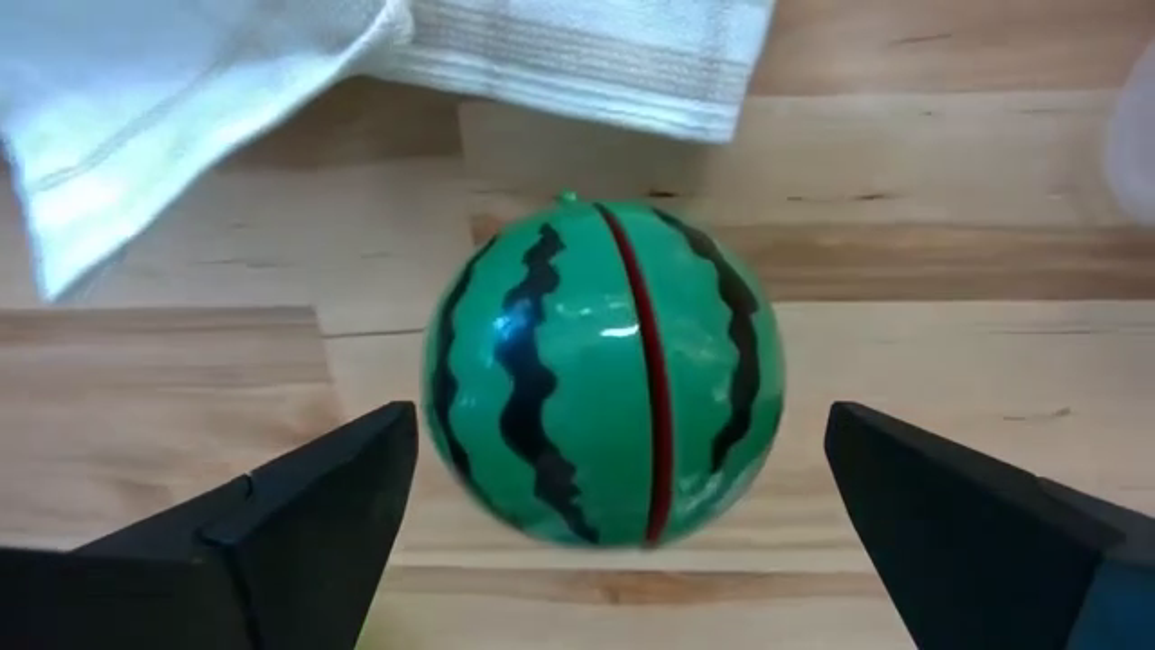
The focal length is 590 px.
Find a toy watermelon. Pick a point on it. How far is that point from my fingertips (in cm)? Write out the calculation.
Where the fingertips would meet: at (636, 432), depth ≈ 11.0 cm
Toy watermelon: at (605, 376), depth ≈ 7.9 cm
Forward = object depth − fingertip depth = 7.9 − 11.0 = -3.1 cm
Right of the fingertips ≈ -0.7 cm
Down from the fingertips ≈ -1.3 cm
Straight-line distance = √(forward² + right² + down²) = √((-3.1)² + (-0.7)² + (-1.3)²) = 3.4 cm
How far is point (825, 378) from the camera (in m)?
0.139
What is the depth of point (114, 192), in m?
0.100
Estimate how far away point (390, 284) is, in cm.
13.2
